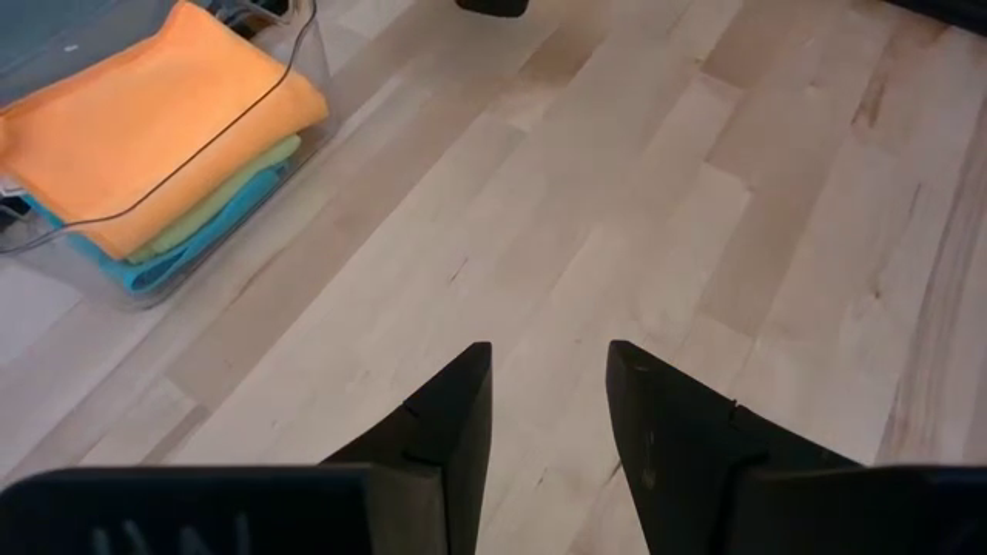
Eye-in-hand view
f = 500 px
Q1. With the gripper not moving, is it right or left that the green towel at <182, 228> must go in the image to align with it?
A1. right

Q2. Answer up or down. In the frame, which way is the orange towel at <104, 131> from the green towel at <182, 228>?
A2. up

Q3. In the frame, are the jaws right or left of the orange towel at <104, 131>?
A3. right

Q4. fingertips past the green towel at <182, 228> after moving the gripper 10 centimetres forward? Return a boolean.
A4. false

